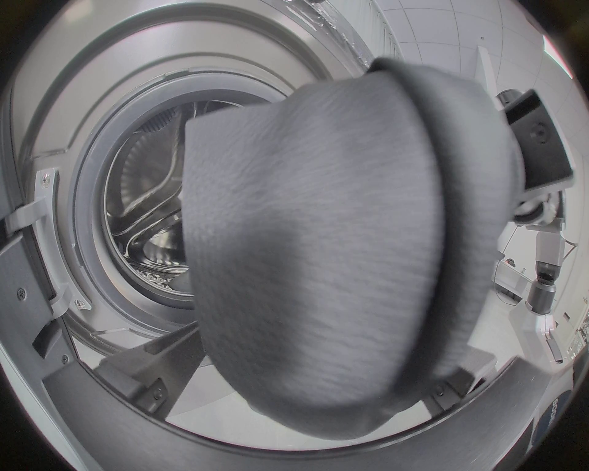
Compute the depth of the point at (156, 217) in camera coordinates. About 31.2 centimeters.
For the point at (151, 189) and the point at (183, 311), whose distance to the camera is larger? The point at (151, 189).
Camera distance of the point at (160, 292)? About 18.2 centimeters.
